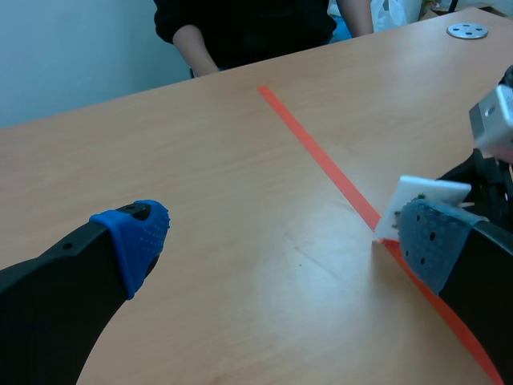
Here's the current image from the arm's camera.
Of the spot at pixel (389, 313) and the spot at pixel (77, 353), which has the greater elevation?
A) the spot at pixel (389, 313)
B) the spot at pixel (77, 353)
B
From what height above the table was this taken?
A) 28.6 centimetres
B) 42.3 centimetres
A
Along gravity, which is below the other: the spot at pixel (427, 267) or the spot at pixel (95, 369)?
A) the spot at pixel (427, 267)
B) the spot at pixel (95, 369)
B
